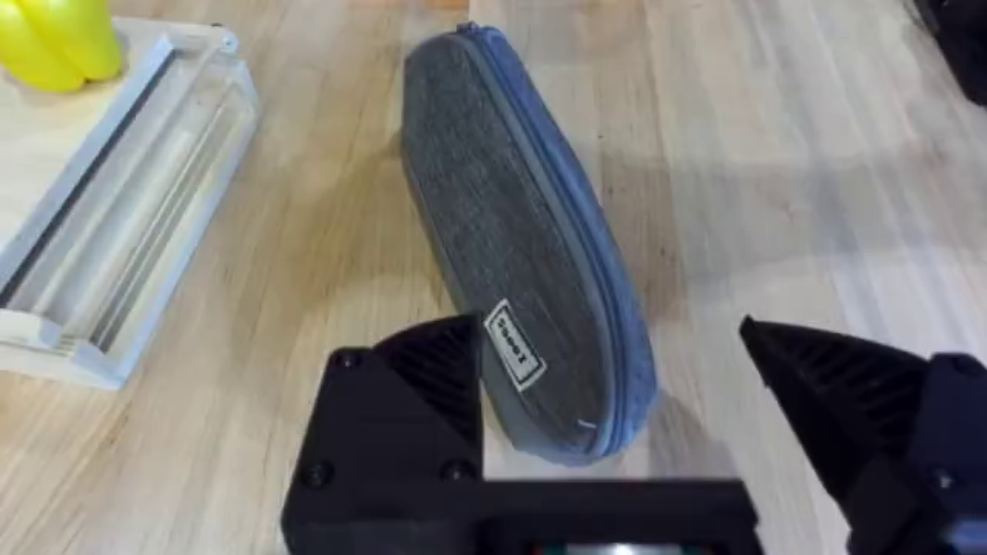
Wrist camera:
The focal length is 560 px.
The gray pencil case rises 11 centimeters from the work surface.
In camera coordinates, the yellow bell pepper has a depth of 24 centimeters.
